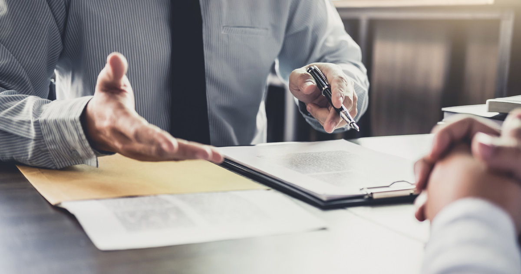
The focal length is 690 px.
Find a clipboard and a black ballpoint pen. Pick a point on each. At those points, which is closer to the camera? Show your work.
Clipboard: pixel (312, 200), depth ≈ 92.1 cm
Black ballpoint pen: pixel (328, 95), depth ≈ 123.2 cm
Comparison: 92.1 < 123.2
Closer: clipboard
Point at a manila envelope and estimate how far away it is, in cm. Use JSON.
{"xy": [133, 179], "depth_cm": 99.3}
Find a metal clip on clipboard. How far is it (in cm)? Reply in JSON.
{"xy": [390, 190], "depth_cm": 94.7}
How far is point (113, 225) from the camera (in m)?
0.817
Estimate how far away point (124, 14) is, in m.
1.432
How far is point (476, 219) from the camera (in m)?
0.695
